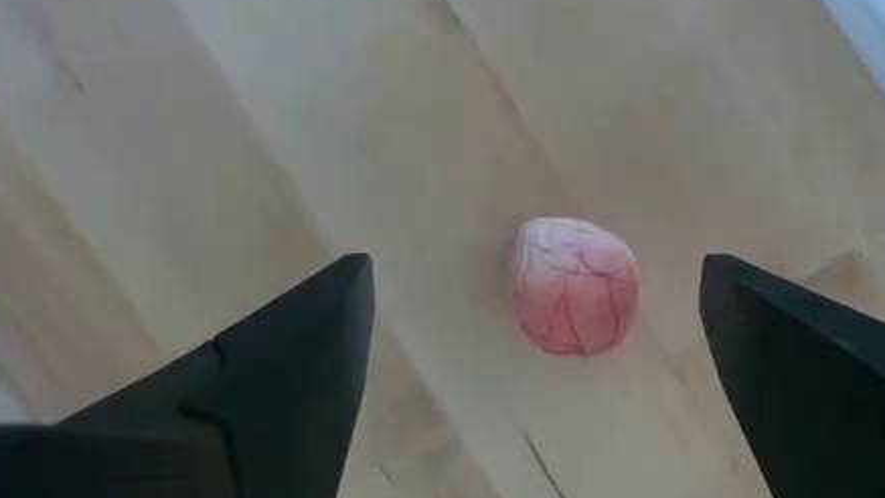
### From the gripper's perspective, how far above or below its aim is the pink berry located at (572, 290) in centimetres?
Down: 0.3 centimeters.

